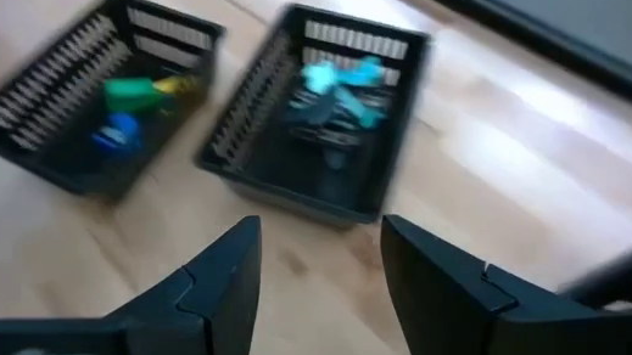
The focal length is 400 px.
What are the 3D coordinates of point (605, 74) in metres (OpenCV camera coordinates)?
(0.228, -0.081, 0.323)

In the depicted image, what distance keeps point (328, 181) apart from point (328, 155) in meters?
0.020

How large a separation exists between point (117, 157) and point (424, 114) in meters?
0.223

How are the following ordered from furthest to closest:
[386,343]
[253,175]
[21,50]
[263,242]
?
[21,50] > [253,175] > [263,242] > [386,343]

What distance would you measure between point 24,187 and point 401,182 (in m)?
0.269

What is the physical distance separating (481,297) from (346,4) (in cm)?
36.9

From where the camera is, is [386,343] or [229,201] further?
[229,201]

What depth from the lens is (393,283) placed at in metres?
0.098

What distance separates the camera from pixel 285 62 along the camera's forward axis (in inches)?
12.03

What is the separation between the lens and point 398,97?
292 millimetres

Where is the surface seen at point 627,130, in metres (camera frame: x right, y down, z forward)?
(0.234, -0.035, 0.309)

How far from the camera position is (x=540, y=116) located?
316mm

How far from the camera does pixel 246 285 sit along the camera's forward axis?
0.274 ft

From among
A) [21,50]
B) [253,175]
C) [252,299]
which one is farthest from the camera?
[21,50]

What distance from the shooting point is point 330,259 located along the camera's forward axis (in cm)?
25.3

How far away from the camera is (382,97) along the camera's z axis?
0.990 feet

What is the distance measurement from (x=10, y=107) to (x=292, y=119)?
0.195 meters

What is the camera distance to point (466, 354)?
0.223 feet

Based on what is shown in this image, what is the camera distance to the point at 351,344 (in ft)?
0.748

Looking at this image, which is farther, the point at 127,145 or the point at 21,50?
the point at 21,50

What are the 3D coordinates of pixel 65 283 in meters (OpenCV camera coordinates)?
(-0.157, 0.067, 0.240)

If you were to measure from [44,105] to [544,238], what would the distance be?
360mm

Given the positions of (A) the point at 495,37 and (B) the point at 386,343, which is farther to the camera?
(A) the point at 495,37
